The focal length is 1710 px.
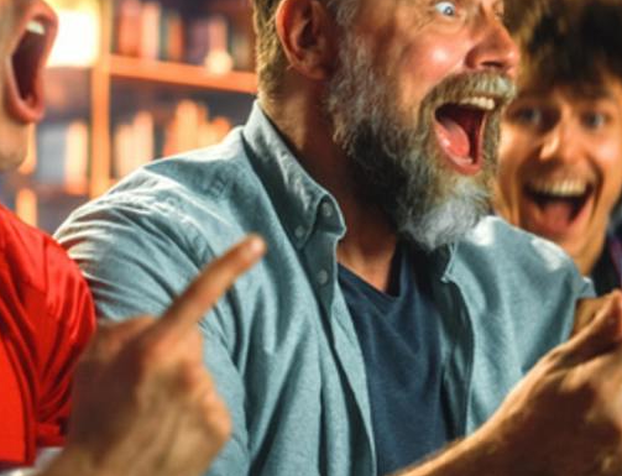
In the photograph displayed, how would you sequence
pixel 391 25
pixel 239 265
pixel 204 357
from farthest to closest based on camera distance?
pixel 391 25
pixel 204 357
pixel 239 265

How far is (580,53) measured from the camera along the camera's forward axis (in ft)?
8.23

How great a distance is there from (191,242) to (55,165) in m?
3.96

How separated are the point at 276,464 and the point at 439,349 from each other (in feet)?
0.91

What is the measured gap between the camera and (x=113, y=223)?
165 centimetres

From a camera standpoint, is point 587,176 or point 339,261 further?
point 587,176

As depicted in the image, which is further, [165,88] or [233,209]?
[165,88]

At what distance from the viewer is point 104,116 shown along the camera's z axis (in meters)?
5.51

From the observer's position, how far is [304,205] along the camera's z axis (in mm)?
1753

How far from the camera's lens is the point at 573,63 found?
8.23ft

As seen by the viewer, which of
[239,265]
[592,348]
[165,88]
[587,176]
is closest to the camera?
[239,265]

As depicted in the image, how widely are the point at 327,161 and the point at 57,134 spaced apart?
12.3 ft

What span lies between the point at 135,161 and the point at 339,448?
401 centimetres

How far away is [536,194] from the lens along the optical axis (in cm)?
254

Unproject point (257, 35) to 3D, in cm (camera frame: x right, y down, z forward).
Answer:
(-6, -24, 201)

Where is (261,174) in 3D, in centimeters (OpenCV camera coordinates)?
(-5, -7, 183)

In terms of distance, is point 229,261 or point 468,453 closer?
point 229,261

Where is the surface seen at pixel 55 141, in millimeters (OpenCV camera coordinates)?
(-820, -309, 5541)

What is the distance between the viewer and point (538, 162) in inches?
98.1

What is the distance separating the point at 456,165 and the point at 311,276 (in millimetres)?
241

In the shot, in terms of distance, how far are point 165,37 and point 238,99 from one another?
339 mm

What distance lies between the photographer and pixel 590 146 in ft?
8.17

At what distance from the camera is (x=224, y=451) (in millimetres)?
1556
